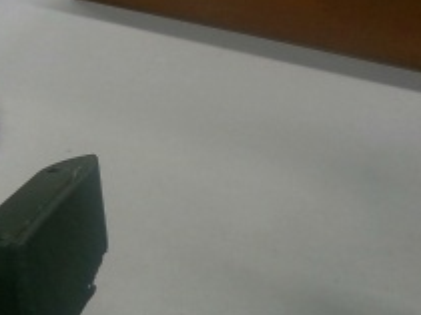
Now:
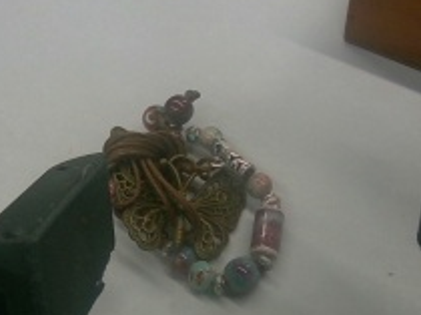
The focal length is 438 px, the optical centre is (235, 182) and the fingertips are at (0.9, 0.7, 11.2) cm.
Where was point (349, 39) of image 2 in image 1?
out of view
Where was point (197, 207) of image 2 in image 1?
out of view
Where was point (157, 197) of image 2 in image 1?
out of view
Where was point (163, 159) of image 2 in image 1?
out of view
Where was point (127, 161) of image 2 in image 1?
out of view
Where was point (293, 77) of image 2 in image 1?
[25, 30]
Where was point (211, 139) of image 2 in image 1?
out of view
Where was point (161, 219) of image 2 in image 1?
out of view
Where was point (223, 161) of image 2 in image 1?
out of view
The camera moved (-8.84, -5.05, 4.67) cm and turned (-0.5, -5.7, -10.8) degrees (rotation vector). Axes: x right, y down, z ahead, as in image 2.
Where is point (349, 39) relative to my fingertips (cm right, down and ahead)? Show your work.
In image 1: out of view, so can't triangulate
Depth: about 18.3 cm
Right of the camera = (x - centre x) * depth / focal length = (349 - 235) * 18.3 / 438 = 4.8 cm
Down from the camera = (y - centre y) * depth / focal length = (39 - 182) * 18.3 / 438 = -6.0 cm
Offset = (right, down, depth) - fingertips = (4.8, -6.0, 18.3) - (0.9, 0.7, 11.2) = (3.9, -6.7, 7.1) cm
Between the fingers? no
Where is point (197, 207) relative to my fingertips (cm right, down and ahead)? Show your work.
In image 1: out of view, so can't triangulate
Depth: about 13.0 cm
Right of the camera = (x - centre x) * depth / focal length = (197 - 235) * 13.0 / 438 = -1.1 cm
Down from the camera = (y - centre y) * depth / focal length = (207 - 182) * 13.0 / 438 = 0.7 cm
Offset = (right, down, depth) - fingertips = (-1.1, 0.7, 13.0) - (0.9, 0.7, 11.2) = (-2.0, 0.0, 1.8) cm
Between the fingers? no
